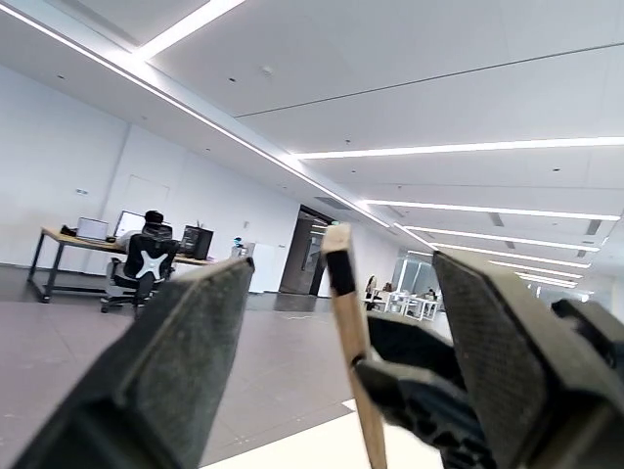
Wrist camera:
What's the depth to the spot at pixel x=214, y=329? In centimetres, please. 7.2 cm.
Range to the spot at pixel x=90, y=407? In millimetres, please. 44 mm.
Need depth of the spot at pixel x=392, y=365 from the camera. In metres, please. 0.139 m.
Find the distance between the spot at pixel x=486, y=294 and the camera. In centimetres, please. 6.5 cm.
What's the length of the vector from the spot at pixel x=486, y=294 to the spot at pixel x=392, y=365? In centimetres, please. 9.0 cm.
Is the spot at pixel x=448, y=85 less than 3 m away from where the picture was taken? Yes.
